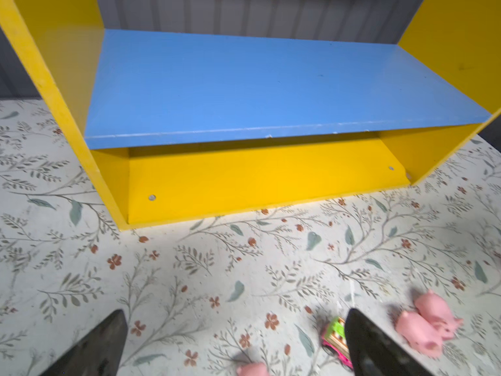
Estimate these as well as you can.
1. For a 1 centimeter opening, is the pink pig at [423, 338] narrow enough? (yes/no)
No.
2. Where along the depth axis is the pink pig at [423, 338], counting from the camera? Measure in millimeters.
241 millimeters.
